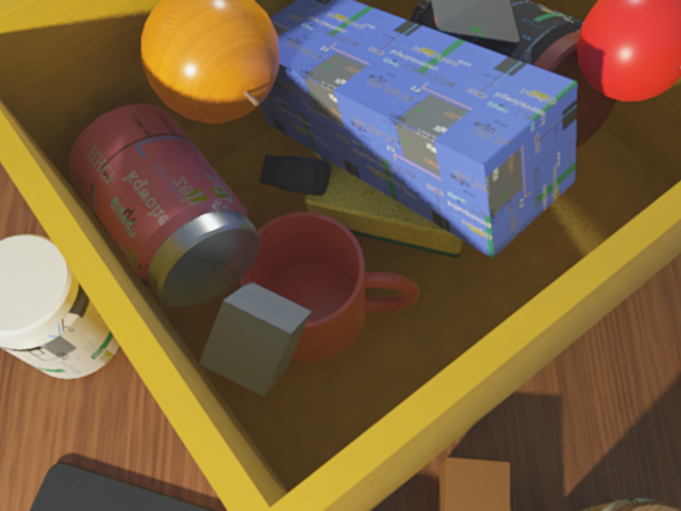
[INFO] the plug at 296,174 depth: 43.9 cm
[INFO] nearer of the box at 425,117 and the point at 375,199: the box at 425,117
[INFO] the box at 425,117 → the plug at 296,174 length: 12.3 cm
[INFO] farthest of the jar at 164,204 and the point at 441,365: the point at 441,365
